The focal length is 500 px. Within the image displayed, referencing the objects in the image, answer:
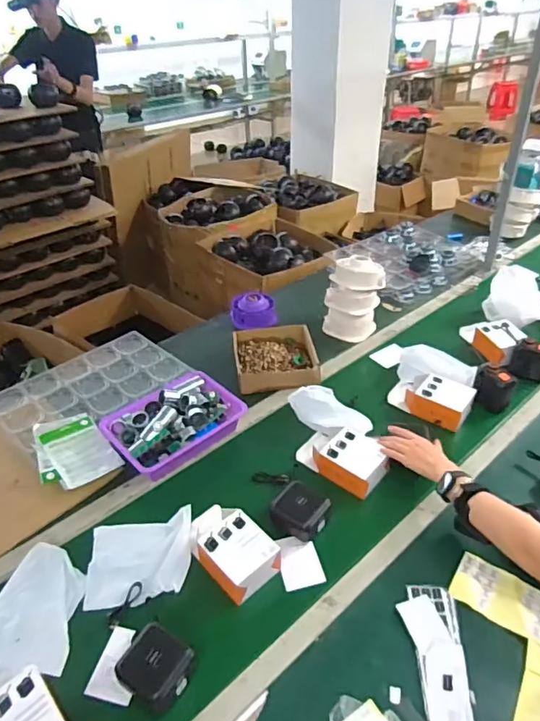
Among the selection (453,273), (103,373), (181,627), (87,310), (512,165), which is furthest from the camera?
(87,310)

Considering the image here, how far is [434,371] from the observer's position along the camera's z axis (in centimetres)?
126.3

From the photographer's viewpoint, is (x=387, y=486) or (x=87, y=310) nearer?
(x=387, y=486)

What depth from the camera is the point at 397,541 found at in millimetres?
940

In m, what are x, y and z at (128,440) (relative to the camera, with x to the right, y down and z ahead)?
(-0.307, 0.173, 1.097)

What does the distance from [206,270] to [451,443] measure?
1427 millimetres

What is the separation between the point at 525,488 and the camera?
1.011 metres

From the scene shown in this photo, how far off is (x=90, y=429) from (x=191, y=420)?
0.817 feet

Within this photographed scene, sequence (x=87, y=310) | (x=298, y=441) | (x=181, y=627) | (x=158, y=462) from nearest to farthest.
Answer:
(x=181, y=627) → (x=158, y=462) → (x=298, y=441) → (x=87, y=310)

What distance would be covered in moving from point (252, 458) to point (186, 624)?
1.221 feet

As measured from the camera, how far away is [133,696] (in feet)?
2.465

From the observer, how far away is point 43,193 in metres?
2.401

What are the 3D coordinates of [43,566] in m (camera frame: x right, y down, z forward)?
(-0.382, 0.347, 0.855)

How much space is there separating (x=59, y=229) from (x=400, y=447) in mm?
2110

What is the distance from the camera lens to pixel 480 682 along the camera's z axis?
0.740 meters

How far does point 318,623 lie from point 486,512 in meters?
0.334

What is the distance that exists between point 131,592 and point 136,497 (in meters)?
0.209

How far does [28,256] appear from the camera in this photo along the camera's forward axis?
8.035 feet

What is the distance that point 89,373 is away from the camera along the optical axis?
1362 mm

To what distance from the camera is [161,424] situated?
1095 millimetres

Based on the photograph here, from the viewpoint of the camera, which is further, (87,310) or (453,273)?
(87,310)

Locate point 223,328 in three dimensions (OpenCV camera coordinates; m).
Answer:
(-0.144, -0.099, 1.547)

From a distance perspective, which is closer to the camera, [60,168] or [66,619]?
[66,619]
